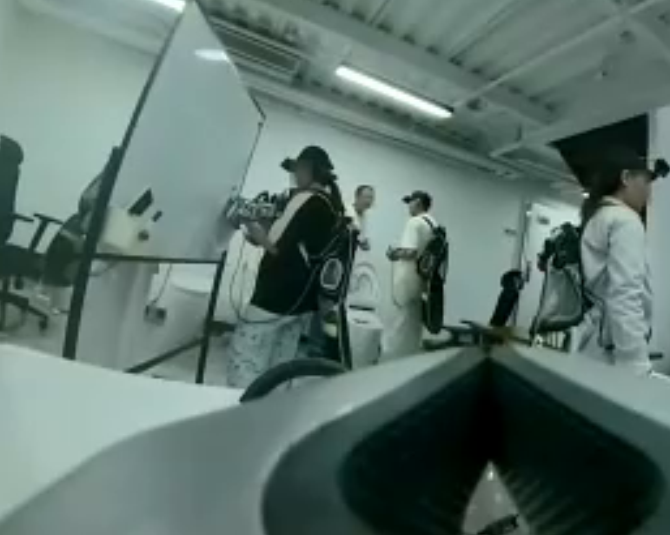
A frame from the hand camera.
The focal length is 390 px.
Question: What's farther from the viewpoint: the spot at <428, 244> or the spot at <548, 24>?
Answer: spot at <428, 244>

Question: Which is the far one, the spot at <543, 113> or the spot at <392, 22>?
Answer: spot at <543, 113>

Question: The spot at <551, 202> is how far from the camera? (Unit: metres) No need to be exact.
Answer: 4.1

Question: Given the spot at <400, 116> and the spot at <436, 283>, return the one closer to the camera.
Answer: spot at <436, 283>

